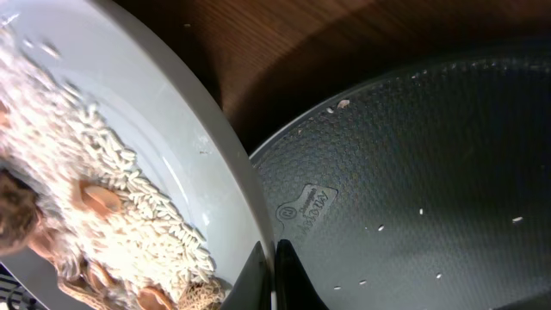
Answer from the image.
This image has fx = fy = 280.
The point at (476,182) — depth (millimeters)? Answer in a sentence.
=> The distance between the camera and the point at (476,182) comes out to 201 mm.
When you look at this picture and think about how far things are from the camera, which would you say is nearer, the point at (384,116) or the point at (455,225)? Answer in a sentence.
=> Comparing the point at (384,116) and the point at (455,225), the smaller distance from the camera belongs to the point at (384,116).
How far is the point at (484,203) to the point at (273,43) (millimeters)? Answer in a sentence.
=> Measured point to point, the point at (484,203) and the point at (273,43) are 198 mm apart.
